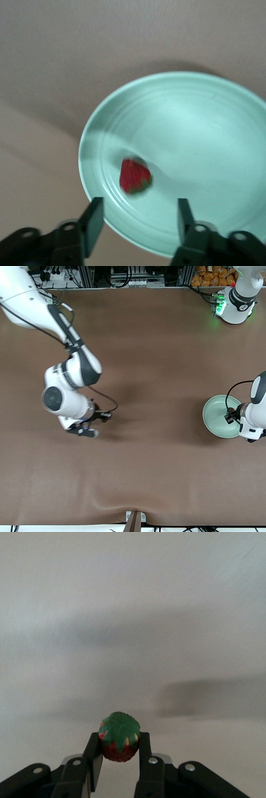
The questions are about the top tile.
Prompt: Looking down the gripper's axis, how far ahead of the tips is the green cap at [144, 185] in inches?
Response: roughly 1.9 in

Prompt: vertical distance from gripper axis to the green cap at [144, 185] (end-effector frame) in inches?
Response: up 0.3 in

